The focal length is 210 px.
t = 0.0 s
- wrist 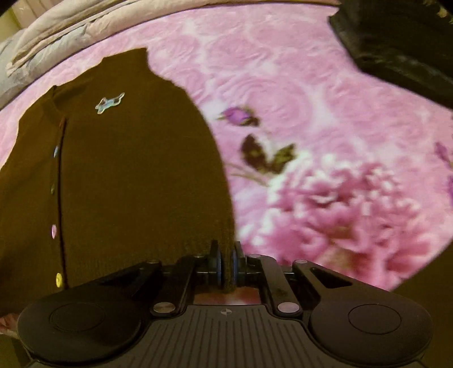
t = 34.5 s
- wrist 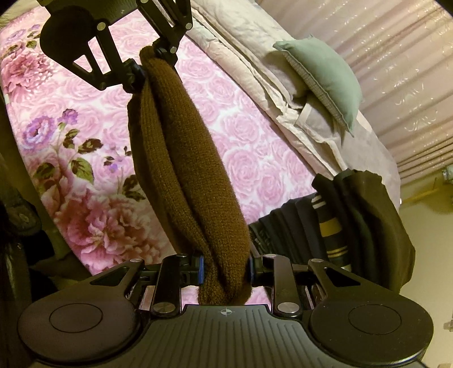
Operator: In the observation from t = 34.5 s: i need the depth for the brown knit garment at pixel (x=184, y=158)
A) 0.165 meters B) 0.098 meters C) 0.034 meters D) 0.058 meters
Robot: B)
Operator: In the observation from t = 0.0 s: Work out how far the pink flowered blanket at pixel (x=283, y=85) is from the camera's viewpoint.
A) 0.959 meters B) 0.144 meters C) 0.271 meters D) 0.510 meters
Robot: C)
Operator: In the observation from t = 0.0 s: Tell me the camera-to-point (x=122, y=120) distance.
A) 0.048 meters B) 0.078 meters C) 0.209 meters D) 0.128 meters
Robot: C)
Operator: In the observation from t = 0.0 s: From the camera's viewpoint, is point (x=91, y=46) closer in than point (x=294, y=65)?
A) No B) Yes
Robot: A)
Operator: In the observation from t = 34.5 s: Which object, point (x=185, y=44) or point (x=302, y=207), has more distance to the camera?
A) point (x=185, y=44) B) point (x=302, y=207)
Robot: A)
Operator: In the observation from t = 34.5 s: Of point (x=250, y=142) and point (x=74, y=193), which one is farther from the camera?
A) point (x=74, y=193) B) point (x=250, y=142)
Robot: B)
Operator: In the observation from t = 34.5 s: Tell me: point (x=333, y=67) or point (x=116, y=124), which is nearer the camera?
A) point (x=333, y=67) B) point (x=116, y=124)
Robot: B)
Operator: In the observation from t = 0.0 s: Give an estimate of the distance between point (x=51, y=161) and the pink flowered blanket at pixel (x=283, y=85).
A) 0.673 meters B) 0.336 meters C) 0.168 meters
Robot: B)
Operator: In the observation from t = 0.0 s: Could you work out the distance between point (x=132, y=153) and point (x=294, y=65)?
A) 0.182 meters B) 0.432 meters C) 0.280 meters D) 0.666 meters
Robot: C)
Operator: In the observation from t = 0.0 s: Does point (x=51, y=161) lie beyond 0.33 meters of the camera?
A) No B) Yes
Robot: A)
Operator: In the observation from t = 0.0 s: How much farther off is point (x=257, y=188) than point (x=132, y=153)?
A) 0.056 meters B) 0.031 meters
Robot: B)
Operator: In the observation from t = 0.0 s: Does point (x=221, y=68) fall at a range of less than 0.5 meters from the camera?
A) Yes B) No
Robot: A)
